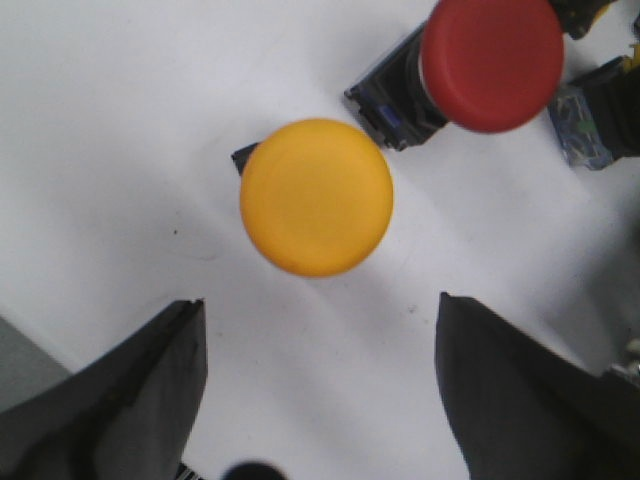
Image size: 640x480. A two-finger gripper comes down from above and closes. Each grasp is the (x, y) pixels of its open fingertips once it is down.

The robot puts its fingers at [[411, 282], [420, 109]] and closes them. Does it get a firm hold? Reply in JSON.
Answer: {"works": false, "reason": "misses"}

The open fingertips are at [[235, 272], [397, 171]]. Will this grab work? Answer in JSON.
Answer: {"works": true}

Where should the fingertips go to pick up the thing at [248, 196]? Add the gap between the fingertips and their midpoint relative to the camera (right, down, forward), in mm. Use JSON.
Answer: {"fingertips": [[269, 290], [338, 96]], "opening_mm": 62, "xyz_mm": [-5, -7, 147]}

